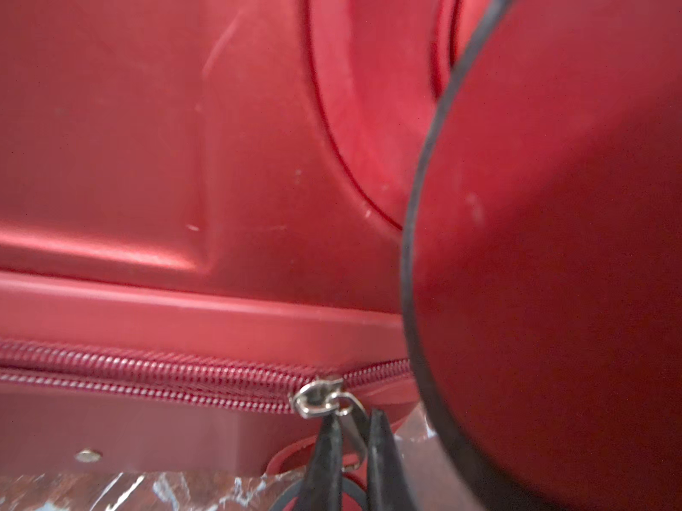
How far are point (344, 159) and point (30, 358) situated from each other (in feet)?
0.291

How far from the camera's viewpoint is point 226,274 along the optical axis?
2.93 inches

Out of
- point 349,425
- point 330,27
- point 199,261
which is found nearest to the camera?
point 330,27

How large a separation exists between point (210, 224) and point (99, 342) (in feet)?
0.151

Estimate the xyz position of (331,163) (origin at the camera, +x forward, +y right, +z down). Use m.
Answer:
(0.062, -0.002, -0.018)

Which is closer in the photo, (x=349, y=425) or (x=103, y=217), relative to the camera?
(x=103, y=217)

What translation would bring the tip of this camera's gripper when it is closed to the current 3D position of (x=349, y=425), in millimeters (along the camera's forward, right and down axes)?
(7, -1, 5)

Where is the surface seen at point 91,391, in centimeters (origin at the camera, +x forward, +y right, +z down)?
(8.1, -6.8, 3.5)

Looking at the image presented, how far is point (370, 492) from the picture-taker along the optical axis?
6.6 cm

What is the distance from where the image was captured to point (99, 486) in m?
0.168

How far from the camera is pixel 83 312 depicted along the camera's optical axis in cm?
7.1

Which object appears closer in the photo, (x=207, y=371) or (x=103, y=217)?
(x=103, y=217)

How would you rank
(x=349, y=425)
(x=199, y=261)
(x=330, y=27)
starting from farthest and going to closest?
1. (x=349, y=425)
2. (x=199, y=261)
3. (x=330, y=27)

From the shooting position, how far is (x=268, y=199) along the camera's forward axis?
6.4 cm

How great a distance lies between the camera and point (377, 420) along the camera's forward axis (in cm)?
8.3

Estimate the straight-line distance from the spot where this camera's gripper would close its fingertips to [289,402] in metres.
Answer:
0.024

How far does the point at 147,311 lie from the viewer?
7.4 cm

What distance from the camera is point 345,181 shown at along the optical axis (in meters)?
0.065

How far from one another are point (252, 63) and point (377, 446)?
3.35 inches

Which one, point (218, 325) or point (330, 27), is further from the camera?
point (218, 325)

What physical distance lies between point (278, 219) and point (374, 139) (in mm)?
27

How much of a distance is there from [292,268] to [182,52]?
1.83 inches

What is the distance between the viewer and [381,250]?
7.9 centimetres

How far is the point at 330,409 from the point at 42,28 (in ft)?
0.348

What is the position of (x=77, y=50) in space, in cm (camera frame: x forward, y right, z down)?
(4.9, -4.3, -3.1)
